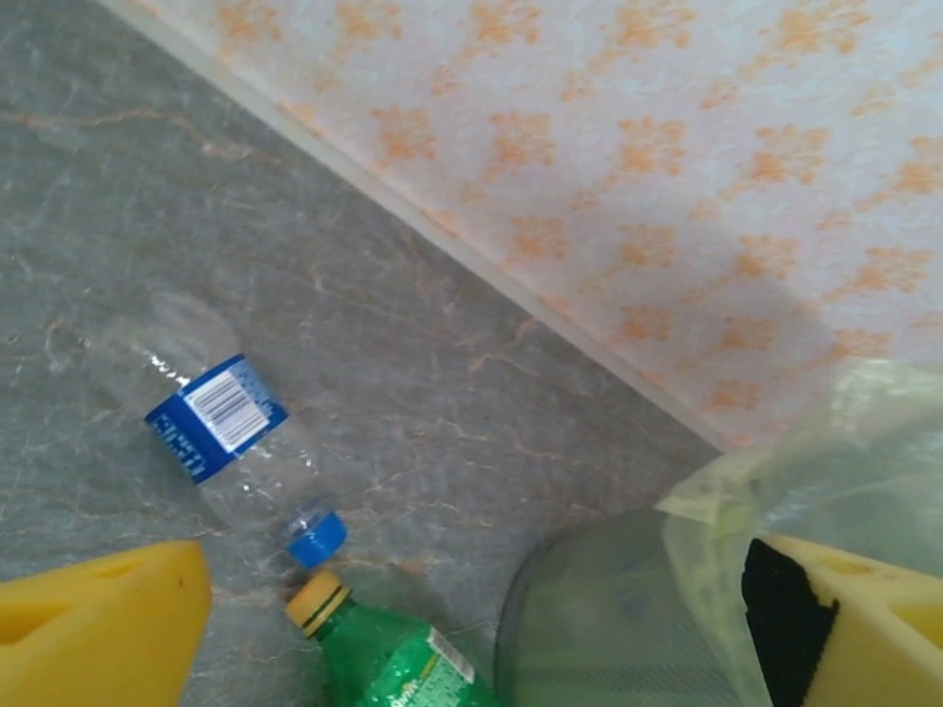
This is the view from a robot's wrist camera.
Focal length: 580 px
Q1. Supposing the image were spun a quarter turn four times, would the wallpaper lie to the left or right of the blue cap located at 316,544?
A1. right

Q2. Sweeping your eyes left to right across the picture, which one do you see second, the wallpaper or the blue cap located at 316,544?
A2. the wallpaper

Q3. Does the blue cap located at 316,544 fall short of being as far from the camera as the wallpaper?
A3. yes

Q4. Cropping away the upper part of the picture bit by bit, which of the wallpaper or the blue cap located at 316,544 is the last to remain?
A4. the blue cap

